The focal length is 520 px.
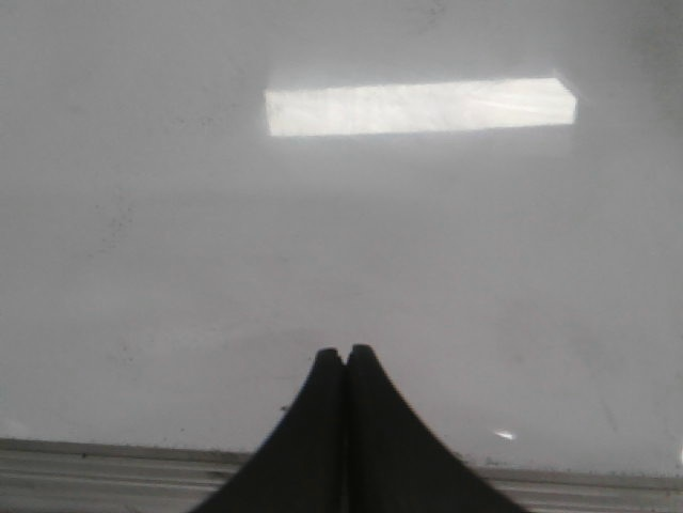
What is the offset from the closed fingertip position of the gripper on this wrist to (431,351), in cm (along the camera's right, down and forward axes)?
(2.4, -0.2, 3.2)

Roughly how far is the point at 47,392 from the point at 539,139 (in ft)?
0.538

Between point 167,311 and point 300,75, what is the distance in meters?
0.084

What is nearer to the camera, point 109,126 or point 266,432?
point 266,432

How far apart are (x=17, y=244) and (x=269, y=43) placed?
10.1 centimetres

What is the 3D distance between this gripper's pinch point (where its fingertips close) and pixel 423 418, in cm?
4.0

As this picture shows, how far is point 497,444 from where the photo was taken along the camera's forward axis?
14.3 centimetres

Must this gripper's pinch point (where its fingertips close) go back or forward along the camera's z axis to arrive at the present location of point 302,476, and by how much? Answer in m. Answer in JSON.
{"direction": "back", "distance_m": 0.049}

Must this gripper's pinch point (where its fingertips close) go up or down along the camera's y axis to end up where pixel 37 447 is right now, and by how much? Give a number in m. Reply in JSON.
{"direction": "down", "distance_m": 0.026}

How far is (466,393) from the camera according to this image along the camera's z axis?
0.481 ft

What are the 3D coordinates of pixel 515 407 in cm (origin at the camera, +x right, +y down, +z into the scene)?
(4.7, 4.5, 14.5)

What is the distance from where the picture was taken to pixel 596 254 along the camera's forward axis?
15.0cm

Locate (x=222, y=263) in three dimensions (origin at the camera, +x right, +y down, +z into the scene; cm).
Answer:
(-3.7, 0.5, 15.7)

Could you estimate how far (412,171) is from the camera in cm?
15.8

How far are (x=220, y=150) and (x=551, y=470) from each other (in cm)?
13.3

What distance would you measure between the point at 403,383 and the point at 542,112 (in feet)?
0.297

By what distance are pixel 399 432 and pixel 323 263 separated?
81mm

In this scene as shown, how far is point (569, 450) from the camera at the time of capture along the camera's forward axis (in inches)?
5.60

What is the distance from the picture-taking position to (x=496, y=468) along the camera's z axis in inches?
5.61

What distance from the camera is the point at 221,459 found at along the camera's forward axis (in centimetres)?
14.8

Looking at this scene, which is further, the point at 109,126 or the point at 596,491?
the point at 109,126

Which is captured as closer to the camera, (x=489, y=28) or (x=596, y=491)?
(x=596, y=491)

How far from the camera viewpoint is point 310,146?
0.162 metres

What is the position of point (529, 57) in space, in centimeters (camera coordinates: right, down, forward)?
(5.6, -5.8, 16.1)

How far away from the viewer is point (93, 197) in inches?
6.46
